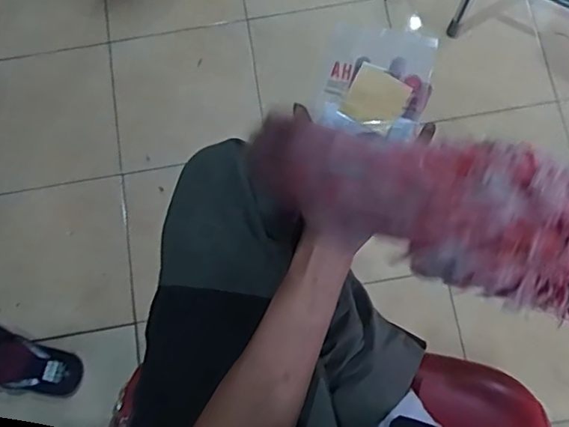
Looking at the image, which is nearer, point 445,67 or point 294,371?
point 294,371

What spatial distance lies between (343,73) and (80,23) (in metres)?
0.887

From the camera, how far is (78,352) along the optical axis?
1.040 meters

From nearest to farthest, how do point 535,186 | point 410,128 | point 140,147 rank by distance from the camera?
1. point 535,186
2. point 410,128
3. point 140,147

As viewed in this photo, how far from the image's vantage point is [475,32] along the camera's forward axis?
114.0 centimetres

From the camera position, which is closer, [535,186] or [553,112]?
[535,186]

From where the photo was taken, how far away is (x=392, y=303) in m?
1.035

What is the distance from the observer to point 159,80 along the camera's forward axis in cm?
117.3

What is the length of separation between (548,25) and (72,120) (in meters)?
0.985

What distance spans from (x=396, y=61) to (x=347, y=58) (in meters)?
0.044

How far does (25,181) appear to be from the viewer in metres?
1.113

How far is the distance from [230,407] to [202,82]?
2.712 feet

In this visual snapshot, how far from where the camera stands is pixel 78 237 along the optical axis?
1077 millimetres

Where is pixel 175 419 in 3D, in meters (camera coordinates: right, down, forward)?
(-0.105, 0.200, 0.549)

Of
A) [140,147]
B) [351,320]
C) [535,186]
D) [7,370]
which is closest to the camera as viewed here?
[535,186]

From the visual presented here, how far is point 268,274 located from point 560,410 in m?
0.772

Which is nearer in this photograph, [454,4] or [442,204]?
[442,204]

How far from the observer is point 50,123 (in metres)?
1.118

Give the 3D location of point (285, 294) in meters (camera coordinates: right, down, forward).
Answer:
(0.001, 0.075, 0.515)

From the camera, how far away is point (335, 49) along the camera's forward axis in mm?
510

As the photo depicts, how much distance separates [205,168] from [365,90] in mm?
194

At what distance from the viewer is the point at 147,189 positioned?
1.108 metres

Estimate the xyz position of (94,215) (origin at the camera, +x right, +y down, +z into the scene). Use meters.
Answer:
(-0.362, 0.004, 1.087)
